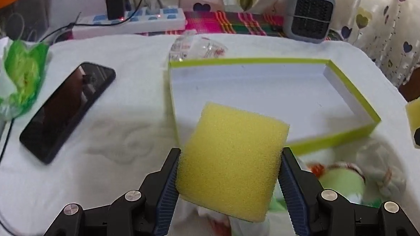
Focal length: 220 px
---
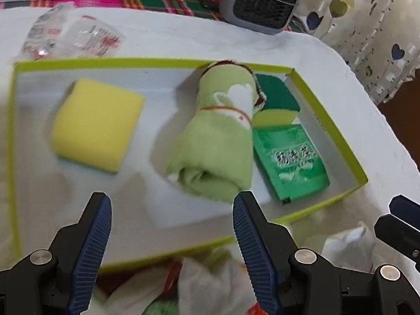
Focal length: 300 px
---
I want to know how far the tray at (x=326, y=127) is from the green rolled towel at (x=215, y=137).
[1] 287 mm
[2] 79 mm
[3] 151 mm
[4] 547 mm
[3]
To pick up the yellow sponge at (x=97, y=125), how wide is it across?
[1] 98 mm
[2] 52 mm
[2]
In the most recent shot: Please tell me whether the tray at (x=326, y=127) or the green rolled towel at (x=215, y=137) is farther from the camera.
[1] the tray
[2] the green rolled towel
[1]
